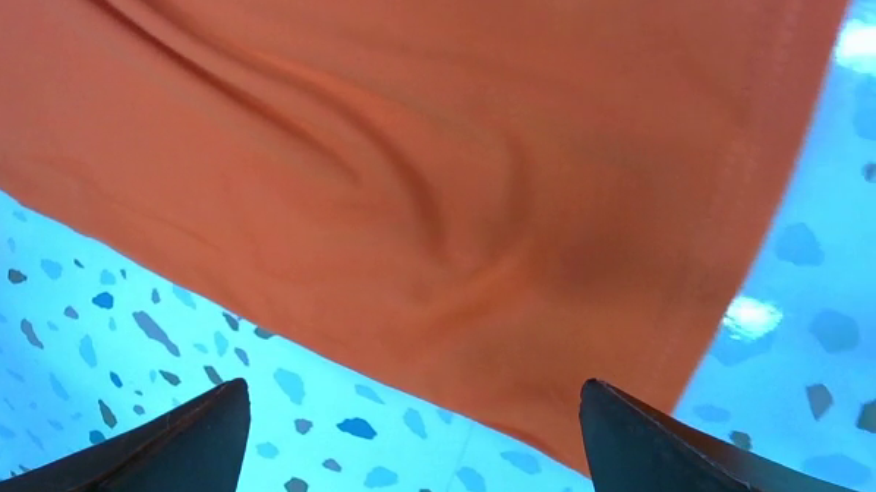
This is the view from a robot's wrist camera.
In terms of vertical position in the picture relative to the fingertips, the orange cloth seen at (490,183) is further up.
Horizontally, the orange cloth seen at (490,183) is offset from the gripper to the right.
